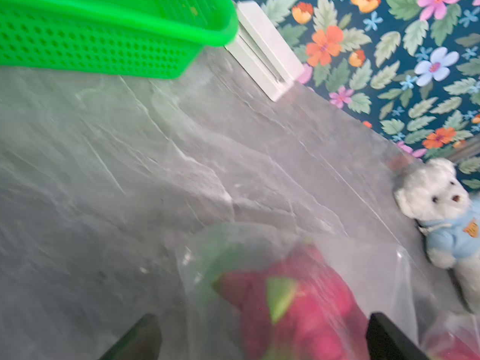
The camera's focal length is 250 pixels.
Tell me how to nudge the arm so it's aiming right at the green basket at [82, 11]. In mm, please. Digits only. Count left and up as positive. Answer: [138, 108]
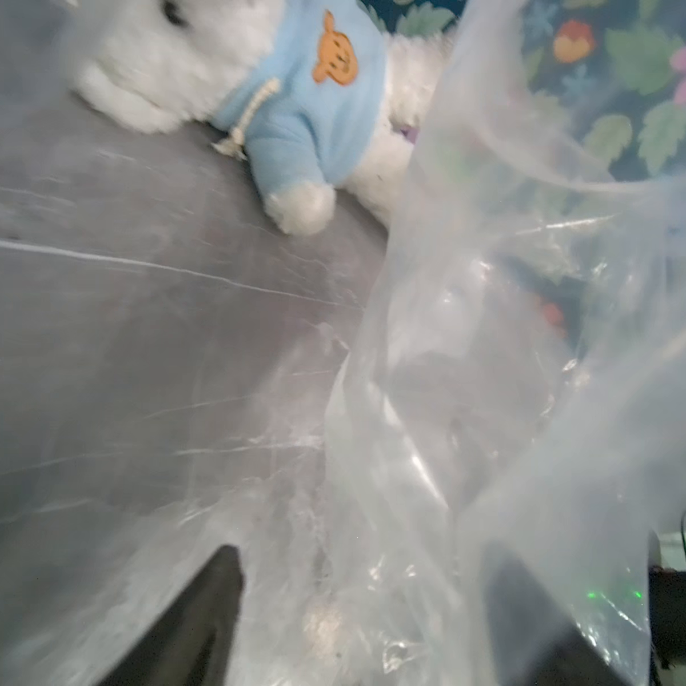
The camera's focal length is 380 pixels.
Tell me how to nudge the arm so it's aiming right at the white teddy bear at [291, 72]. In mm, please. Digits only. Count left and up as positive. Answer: [49, 122]
